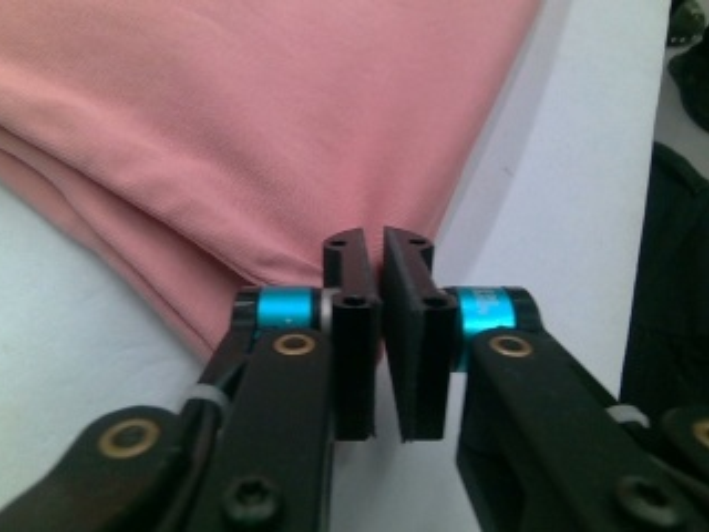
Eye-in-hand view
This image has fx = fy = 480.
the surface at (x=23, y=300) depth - 0.108 metres
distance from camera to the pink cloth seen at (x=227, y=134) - 0.126 metres
